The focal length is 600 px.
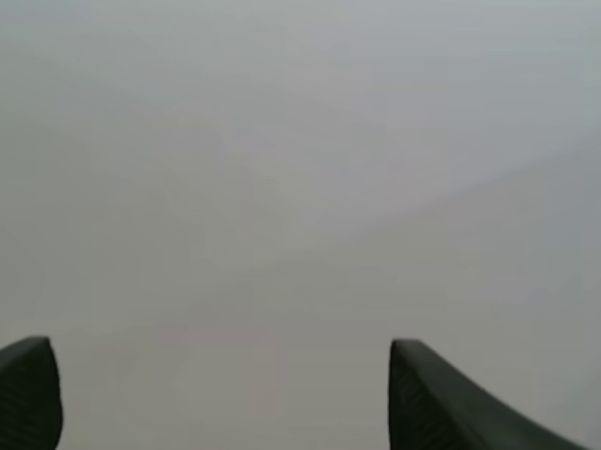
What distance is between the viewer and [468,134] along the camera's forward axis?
378mm

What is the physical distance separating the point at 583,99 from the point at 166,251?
0.935ft

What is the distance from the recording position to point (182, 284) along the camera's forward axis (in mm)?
399

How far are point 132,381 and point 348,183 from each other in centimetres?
20.6

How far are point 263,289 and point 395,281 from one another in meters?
0.090

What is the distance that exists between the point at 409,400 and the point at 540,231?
1.105 ft

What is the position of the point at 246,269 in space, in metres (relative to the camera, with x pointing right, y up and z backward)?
(-0.036, -0.029, -0.398)

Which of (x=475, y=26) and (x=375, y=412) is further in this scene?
(x=375, y=412)

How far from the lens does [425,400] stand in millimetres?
93

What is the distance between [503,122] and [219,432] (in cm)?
29.5

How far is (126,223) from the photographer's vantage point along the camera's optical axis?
0.383 m

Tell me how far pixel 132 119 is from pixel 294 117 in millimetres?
99

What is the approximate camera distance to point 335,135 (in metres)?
0.373

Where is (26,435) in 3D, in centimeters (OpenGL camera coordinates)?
(-4.7, -3.6, -10.2)

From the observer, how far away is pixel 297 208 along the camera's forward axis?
387mm

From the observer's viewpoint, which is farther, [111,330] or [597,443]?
[597,443]

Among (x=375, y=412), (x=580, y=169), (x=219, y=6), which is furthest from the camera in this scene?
(x=375, y=412)

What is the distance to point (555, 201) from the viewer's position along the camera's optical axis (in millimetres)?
399

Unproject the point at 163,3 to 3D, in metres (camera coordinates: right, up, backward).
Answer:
(-0.080, 0.130, -0.342)

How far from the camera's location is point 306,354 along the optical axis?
424 mm

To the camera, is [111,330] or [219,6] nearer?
[219,6]

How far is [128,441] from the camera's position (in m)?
0.439

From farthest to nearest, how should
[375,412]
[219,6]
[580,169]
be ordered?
[375,412] → [580,169] → [219,6]
